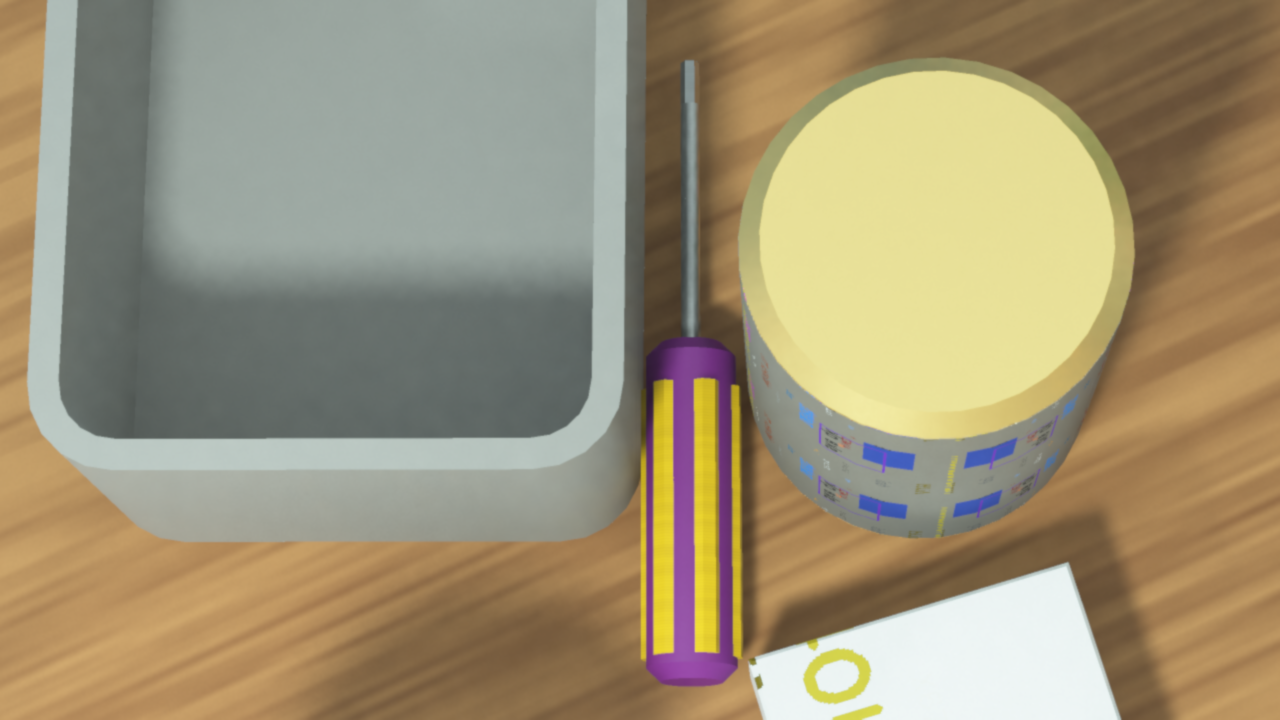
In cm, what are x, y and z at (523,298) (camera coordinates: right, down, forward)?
(-2.6, -1.4, 72.8)

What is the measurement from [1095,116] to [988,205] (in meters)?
0.126

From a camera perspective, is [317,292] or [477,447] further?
[317,292]

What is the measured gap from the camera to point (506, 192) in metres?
0.734

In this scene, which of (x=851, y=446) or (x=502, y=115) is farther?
(x=502, y=115)

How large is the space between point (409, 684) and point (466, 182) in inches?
4.42

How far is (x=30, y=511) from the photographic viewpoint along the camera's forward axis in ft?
2.379

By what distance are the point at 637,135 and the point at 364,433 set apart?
8.9 centimetres

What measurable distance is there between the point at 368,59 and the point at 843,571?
0.157 metres

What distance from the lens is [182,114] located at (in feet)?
2.434

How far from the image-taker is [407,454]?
645 mm

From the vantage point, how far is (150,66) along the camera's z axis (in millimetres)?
745

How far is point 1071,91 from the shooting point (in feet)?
2.415

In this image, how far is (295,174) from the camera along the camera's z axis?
73.7cm

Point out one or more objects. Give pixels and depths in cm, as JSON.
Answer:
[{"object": "can", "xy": [930, 293], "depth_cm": 61.3}]

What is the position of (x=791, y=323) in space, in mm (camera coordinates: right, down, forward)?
(28, -7, 613)

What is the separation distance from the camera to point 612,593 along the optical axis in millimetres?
714
